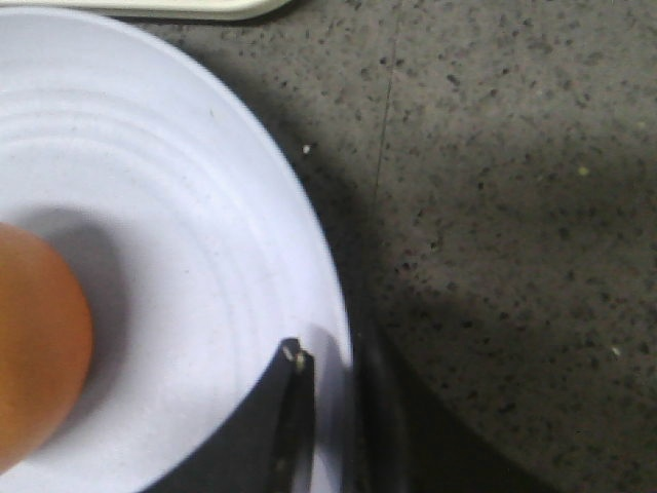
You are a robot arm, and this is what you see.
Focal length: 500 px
If I'm looking through this camera, how far away is point column 544, row 315?
A: 3.0 in
B: 5.3 in
B

In this picture, how far from the camera is point column 80, row 228?
A: 6.5 in
B: 1.4 in
C: 0.7 in
D: 3.1 in
A

Estimate the distance from the camera to point column 466, row 467.
A: 5.4 in
B: 2.6 in
B

Looking at this photo, what's the depth of point column 92, row 454?
A: 3.0 in
B: 4.2 in
C: 8.4 in
D: 5.9 in
D

Tell me how far into the scene point column 192, row 439 sits, measured from the camera.
A: 1.4 in
B: 2.8 in
C: 5.7 in
D: 0.7 in
C

Point column 353, row 20 closer than 10 in to the lens?
A: No
B: Yes
B

